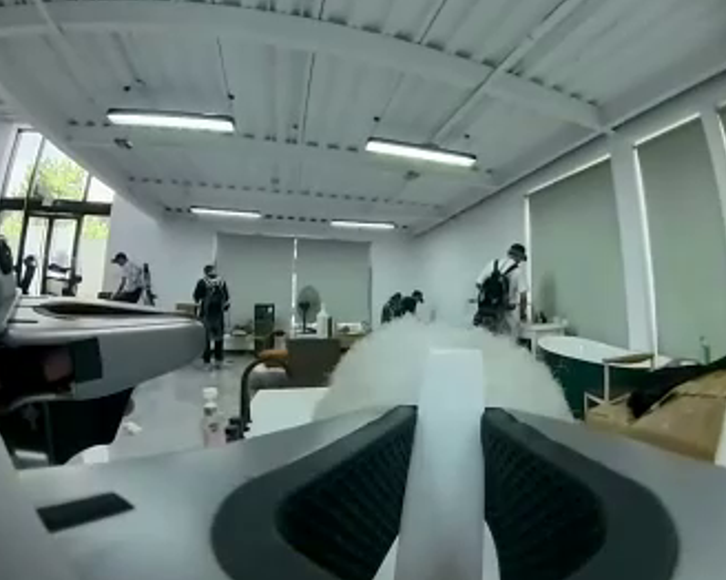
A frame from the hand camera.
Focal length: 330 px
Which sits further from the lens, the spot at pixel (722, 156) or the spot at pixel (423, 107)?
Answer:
spot at pixel (423, 107)
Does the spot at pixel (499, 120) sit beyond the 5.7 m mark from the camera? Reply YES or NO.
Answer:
NO.
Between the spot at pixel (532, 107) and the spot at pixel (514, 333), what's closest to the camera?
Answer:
spot at pixel (532, 107)
